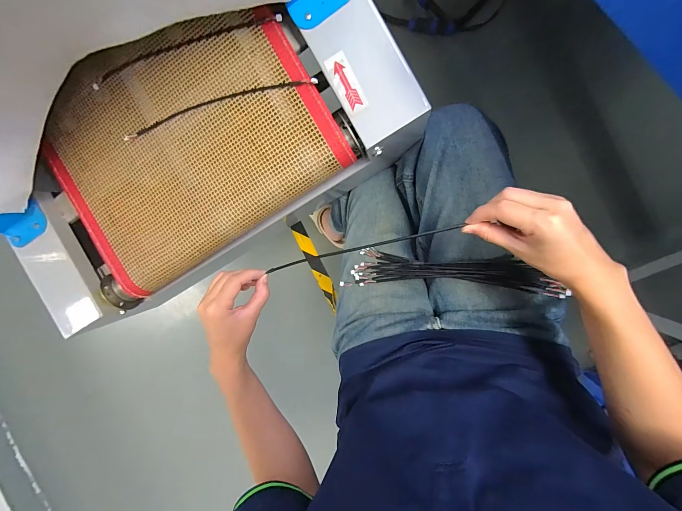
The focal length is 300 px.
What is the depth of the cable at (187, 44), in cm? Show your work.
Endpoints: (92, 84), (281, 14)
Real size ≈ 26.7 cm
Size in pixels = sqrt((281 - 92)^2 + (84 - 14)^2) = 202 px
Depth = focal length * real size / size in pixels = 300 * 26.7 / 202 = 39.7 cm
